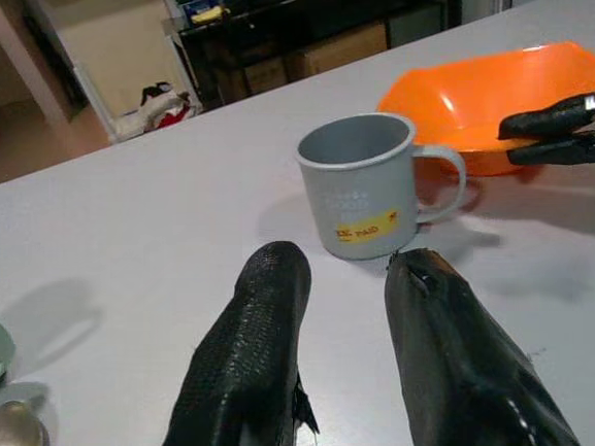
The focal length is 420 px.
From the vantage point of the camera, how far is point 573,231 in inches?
11.08

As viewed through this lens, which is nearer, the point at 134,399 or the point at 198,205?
the point at 134,399

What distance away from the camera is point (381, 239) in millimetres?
293

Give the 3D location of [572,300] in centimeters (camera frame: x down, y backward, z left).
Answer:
(4.5, -23.8, -15.9)

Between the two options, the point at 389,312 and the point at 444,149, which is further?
the point at 444,149

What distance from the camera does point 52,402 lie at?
10.67 inches

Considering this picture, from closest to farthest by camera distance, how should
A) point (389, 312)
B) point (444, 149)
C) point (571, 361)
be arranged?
1. point (389, 312)
2. point (571, 361)
3. point (444, 149)

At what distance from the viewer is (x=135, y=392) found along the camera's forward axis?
262 mm

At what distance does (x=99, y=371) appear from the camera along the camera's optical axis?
28.4 cm

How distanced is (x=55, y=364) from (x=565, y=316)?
0.331m

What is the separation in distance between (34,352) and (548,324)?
0.345m

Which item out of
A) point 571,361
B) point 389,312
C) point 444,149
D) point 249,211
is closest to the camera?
point 389,312

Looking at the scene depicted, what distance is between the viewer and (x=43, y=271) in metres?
0.409

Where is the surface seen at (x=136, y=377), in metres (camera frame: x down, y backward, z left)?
(0.099, -0.271, 0.103)

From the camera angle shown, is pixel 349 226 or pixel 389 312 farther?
pixel 349 226

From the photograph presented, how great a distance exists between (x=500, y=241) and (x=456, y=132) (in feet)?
0.550

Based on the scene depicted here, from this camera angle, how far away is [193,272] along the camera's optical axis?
0.348 metres

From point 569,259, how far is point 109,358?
31.1 centimetres

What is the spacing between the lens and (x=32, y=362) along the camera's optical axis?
12.08 inches

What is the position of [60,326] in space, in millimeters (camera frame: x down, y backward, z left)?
(80, -333, 184)

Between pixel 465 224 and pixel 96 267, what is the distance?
0.321 meters

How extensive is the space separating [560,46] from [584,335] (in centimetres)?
28.4

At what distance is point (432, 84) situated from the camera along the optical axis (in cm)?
43.1
